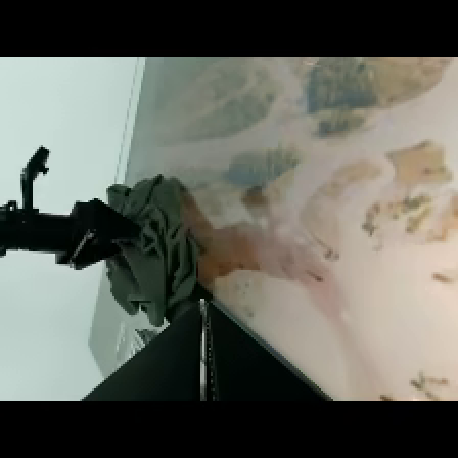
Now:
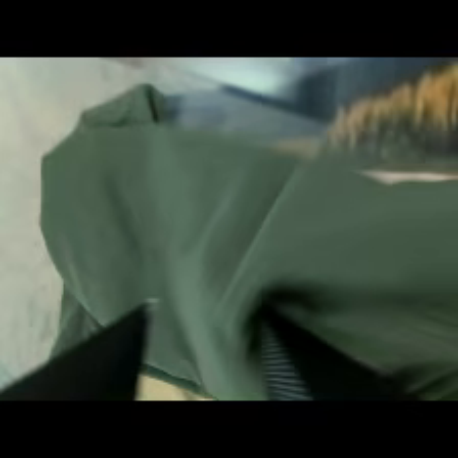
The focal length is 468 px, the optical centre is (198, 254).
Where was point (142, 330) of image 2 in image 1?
on the gripper
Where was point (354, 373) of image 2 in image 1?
on the gripper
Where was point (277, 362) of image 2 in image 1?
on the gripper
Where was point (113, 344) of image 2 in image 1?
on the gripper
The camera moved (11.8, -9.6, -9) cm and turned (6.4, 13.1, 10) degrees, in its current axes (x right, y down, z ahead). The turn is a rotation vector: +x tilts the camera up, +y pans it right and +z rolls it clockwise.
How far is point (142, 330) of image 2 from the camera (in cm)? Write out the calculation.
Same point in image 1: it moves with the camera, so can't triangulate
Depth ≈ 18.2 cm
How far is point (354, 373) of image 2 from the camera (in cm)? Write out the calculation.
Same point in image 1: it moves with the camera, so can't triangulate
Depth ≈ 13.5 cm
